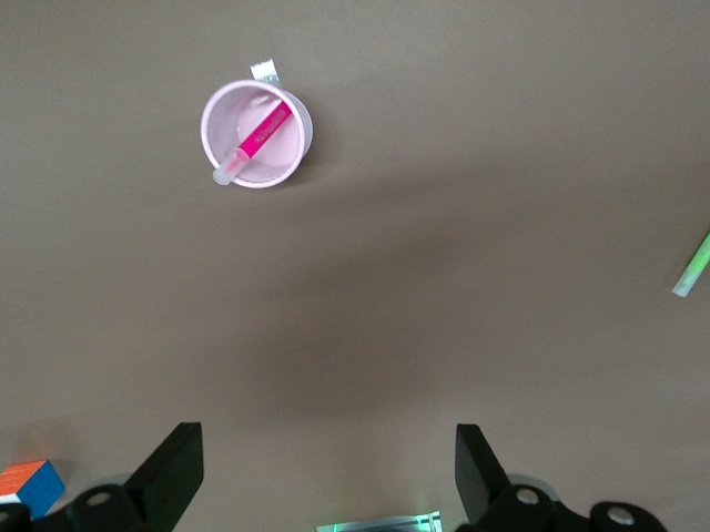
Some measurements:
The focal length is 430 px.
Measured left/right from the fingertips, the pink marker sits 4 inches left.
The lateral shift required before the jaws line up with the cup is 4 inches left.
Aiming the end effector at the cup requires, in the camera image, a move up.
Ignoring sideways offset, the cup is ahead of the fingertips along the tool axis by 11 inches.
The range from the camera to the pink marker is 15 inches.
